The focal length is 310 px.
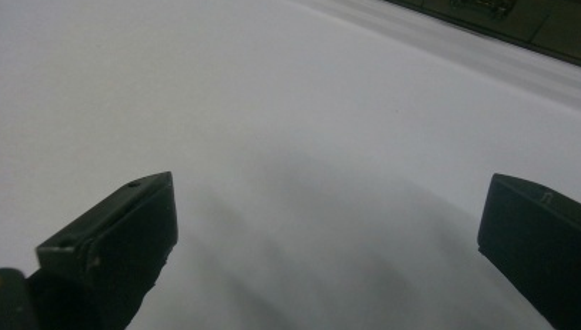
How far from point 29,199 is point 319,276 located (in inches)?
5.38

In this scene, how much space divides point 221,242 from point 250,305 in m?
0.028

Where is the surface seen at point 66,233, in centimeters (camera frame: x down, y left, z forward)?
(1.3, 4.4, 6.1)

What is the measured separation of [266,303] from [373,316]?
0.039 meters

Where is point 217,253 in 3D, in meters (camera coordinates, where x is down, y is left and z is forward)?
(0.036, 0.030, 0.127)

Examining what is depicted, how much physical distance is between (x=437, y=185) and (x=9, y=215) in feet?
0.637

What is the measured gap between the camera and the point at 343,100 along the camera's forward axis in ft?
0.570

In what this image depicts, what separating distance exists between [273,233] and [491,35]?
0.193 metres

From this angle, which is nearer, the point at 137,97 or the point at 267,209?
the point at 267,209

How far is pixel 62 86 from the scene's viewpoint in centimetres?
18.7

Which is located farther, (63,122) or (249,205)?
(63,122)

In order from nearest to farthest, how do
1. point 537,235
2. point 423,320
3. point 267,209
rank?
1. point 537,235
2. point 423,320
3. point 267,209

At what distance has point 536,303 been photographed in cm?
7.1

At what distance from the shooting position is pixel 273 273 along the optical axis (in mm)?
121

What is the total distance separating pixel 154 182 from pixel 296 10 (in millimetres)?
192

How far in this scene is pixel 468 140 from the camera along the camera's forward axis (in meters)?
0.156

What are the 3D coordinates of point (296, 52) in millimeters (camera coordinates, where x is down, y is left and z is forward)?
(-73, -4, 200)

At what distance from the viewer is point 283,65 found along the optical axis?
0.193 metres

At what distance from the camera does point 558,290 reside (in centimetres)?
6.6

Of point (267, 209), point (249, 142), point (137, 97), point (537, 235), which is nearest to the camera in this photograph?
point (537, 235)

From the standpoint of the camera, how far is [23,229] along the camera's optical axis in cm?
13.6

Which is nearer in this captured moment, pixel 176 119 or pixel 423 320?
pixel 423 320

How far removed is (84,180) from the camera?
14.9 cm
